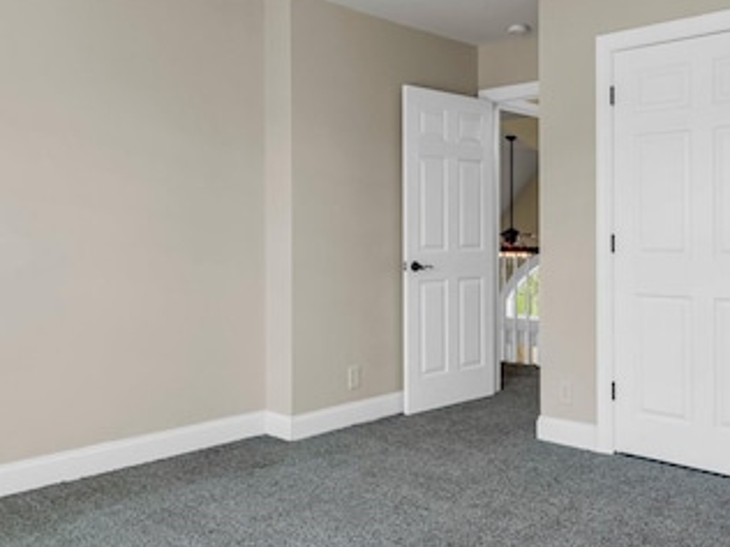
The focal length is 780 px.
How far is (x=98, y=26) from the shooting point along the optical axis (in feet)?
12.7

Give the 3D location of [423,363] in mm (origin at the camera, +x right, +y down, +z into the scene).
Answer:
(387, 565, 4931)

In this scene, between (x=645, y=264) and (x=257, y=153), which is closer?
(x=645, y=264)

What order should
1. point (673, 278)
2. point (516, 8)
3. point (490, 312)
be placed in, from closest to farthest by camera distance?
point (673, 278) → point (516, 8) → point (490, 312)

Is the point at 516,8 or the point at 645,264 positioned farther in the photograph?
the point at 516,8

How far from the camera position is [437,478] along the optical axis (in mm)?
3640

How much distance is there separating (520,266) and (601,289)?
10.5ft

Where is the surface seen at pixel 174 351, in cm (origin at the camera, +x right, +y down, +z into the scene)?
(-97, 40, 422)

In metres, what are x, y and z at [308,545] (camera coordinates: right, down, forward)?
(-0.19, 0.99, 2.92)

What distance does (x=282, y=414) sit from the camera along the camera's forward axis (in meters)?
4.50

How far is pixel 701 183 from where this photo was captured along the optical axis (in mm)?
3496

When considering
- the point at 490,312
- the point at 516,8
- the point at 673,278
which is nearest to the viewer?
the point at 673,278

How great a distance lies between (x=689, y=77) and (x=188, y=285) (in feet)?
9.04

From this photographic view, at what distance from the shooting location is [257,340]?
180 inches

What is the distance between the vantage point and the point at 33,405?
3.75 meters

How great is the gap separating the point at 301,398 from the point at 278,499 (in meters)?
1.06

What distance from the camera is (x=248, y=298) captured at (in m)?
4.53

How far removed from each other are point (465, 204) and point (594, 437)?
1840 millimetres

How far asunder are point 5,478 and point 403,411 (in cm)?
220

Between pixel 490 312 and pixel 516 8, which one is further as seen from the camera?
pixel 490 312

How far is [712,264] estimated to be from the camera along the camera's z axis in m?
3.48

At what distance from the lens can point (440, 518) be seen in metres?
3.15

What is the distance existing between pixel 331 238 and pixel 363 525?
6.30 feet
